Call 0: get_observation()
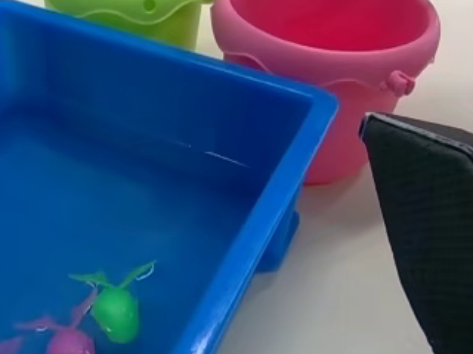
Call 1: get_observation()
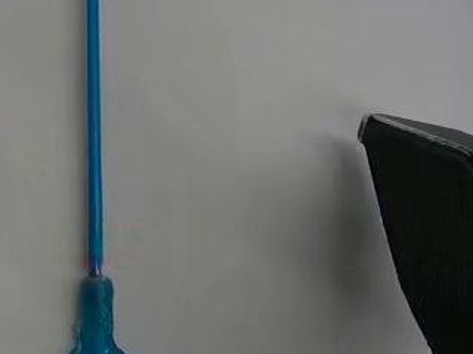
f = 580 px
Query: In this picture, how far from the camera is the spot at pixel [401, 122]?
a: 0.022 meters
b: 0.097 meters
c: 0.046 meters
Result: b: 0.097 meters
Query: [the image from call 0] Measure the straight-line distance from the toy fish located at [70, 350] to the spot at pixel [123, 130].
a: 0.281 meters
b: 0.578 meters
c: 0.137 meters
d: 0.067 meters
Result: c: 0.137 meters
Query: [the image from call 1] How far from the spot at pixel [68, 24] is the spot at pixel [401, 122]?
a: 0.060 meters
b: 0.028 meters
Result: a: 0.060 meters
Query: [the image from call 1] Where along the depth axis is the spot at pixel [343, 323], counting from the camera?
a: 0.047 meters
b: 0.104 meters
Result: b: 0.104 meters
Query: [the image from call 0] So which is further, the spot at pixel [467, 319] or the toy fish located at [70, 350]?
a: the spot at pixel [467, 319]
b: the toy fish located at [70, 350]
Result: b: the toy fish located at [70, 350]
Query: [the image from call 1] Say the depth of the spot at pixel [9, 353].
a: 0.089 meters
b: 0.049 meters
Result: a: 0.089 meters
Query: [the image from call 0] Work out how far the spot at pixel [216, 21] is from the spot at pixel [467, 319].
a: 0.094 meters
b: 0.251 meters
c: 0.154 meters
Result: b: 0.251 meters
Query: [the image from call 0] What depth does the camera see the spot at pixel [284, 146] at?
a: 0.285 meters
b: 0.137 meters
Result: a: 0.285 meters
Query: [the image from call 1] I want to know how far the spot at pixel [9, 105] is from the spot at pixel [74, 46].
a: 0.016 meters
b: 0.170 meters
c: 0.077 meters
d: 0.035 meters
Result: a: 0.016 meters
